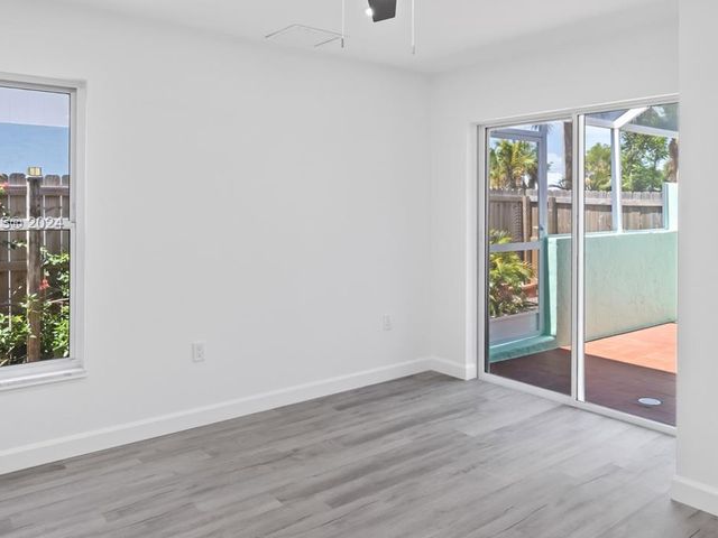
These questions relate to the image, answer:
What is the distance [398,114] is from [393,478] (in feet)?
9.66

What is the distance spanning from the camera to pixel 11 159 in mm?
3713

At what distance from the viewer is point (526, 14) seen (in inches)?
137

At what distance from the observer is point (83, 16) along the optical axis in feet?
12.2

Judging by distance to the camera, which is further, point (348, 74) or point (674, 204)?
point (348, 74)

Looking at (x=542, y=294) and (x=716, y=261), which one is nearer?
(x=716, y=261)

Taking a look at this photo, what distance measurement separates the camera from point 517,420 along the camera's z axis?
4.19 meters

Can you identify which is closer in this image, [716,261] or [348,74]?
[716,261]

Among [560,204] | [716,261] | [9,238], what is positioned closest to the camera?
[716,261]

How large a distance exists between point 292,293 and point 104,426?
56.3 inches

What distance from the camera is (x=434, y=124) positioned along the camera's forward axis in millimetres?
5319

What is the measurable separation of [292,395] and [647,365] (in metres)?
2.50

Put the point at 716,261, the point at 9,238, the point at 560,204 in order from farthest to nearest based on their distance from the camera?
1. the point at 560,204
2. the point at 9,238
3. the point at 716,261

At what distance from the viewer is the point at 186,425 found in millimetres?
4264

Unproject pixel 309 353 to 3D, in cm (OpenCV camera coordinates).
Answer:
(-35, 61, 478)

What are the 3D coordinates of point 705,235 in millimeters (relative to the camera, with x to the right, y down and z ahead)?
(1622, -153, 2807)

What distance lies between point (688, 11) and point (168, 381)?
3.64 m

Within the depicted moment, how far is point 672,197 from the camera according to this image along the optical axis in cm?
383

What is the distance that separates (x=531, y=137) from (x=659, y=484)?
8.65 ft

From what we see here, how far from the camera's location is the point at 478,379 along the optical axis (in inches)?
204

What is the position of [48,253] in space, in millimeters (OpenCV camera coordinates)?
(-1772, -99, 3873)

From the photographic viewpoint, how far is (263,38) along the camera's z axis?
423 cm

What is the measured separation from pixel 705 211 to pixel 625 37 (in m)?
1.57
